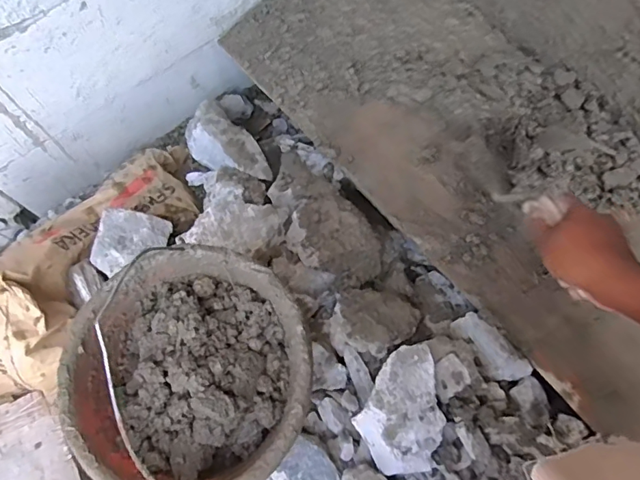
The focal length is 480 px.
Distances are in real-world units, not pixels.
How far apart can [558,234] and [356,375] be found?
0.936ft

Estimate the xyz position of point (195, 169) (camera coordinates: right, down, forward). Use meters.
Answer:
(-0.235, -0.132, 0.887)

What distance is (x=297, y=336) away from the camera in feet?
1.53

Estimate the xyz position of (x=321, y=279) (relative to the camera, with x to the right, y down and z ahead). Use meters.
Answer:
(0.001, 0.057, 0.707)

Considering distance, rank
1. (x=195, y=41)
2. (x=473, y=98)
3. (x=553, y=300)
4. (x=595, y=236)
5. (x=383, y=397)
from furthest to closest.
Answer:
(x=195, y=41), (x=473, y=98), (x=553, y=300), (x=383, y=397), (x=595, y=236)

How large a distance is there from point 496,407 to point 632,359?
184 mm

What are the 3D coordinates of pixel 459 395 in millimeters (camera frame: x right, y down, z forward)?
(161, 182, 584)

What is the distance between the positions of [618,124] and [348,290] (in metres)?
0.43

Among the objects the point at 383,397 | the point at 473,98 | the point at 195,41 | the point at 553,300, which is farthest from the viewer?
the point at 195,41

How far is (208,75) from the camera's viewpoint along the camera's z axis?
854 mm

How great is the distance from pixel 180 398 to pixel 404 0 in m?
0.67

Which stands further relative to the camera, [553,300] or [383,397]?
[553,300]

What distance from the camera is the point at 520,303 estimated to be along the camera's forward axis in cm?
62.4

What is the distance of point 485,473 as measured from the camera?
1.894 feet

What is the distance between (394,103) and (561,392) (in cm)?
43.5

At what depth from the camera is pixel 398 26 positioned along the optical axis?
0.75 metres

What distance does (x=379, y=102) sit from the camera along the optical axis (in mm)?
718

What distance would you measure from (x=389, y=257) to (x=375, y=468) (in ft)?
0.95

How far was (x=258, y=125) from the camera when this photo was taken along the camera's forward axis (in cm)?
97.8

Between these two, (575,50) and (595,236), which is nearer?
(595,236)

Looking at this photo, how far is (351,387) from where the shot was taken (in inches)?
24.49

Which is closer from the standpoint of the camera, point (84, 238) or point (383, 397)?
point (383, 397)

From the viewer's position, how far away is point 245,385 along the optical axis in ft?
1.56
